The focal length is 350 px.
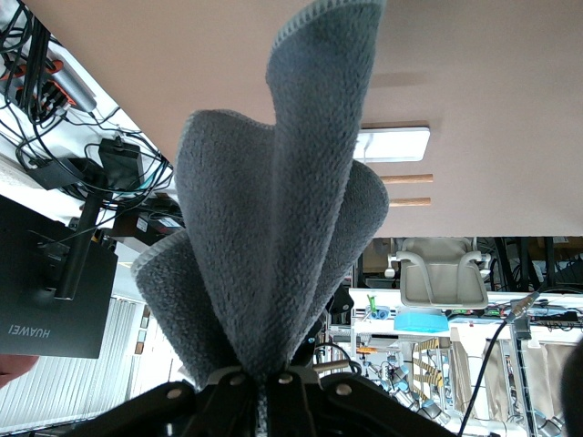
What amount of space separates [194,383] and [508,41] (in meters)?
0.53

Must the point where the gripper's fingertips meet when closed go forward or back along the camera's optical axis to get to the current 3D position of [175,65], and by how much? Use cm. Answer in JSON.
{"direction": "forward", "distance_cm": 36.8}

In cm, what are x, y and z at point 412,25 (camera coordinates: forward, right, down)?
(44.3, 15.0, -24.6)

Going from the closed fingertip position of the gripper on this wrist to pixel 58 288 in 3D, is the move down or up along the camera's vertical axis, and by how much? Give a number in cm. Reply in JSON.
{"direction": "down", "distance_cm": 9.7}

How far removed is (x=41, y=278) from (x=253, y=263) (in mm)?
903

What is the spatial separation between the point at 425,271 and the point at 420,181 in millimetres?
1240

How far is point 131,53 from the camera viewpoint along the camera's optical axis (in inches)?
20.42

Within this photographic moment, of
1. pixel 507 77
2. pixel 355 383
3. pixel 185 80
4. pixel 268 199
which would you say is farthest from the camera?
pixel 185 80

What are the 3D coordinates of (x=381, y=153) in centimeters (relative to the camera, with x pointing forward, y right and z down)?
(69.3, 17.2, -13.1)

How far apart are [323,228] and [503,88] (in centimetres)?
52.9

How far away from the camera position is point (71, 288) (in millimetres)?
806

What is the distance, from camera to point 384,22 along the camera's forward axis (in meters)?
0.44

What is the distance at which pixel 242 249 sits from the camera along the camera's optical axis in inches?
5.48

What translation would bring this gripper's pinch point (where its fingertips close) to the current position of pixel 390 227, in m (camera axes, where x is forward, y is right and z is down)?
(0.840, 0.285, -0.039)

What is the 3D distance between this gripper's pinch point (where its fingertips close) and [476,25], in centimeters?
47.1

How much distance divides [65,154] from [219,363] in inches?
33.68

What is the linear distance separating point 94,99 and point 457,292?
68.97 inches

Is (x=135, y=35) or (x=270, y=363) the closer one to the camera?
(x=270, y=363)

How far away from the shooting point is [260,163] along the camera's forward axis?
15.2 cm

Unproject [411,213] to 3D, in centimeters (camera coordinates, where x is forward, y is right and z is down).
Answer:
(91.3, 30.5, -1.7)

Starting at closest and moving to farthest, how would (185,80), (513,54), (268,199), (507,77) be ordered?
(268,199) → (513,54) → (507,77) → (185,80)

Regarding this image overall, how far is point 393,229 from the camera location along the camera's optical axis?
1.02 m

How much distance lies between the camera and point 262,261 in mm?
137

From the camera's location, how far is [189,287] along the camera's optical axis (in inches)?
5.73

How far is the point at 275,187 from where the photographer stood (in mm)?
136

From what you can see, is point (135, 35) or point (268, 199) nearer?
point (268, 199)

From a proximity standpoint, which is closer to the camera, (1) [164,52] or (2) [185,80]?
(1) [164,52]
